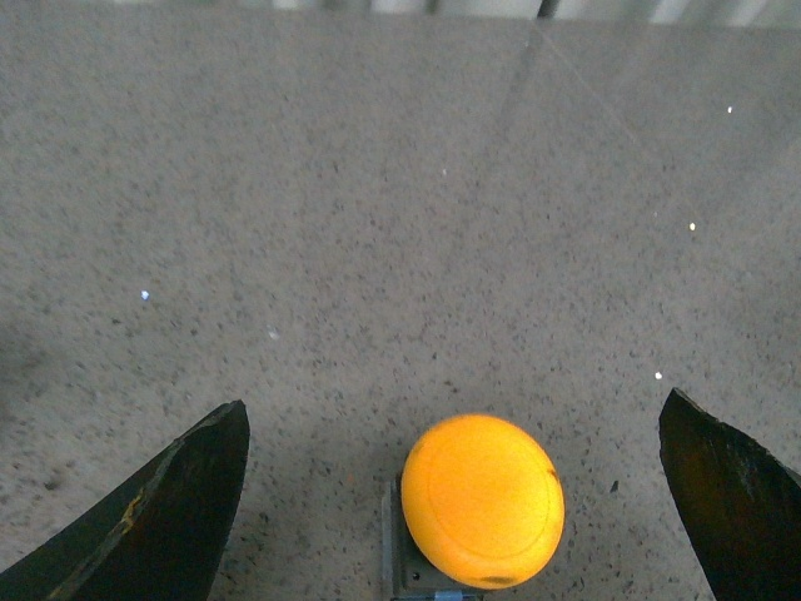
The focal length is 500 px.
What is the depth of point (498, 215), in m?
0.286
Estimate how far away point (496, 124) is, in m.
0.348
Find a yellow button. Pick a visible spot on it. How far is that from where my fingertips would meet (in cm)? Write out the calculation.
Where the fingertips would meet: at (443, 413), depth: about 10.2 cm
Yellow button: at (482, 500), depth: about 10.5 cm
Ahead = object depth - fingertip depth = 10.5 - 10.2 = 0.3 cm
Right of the fingertips: about 0.8 cm
Down from the fingertips: about 1.9 cm
Straight-line distance = sqrt(ahead^2 + right^2 + down^2) = sqrt(0.3^2 + 0.8^2 + 1.9^2) = 2.1 cm
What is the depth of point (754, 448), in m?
0.082
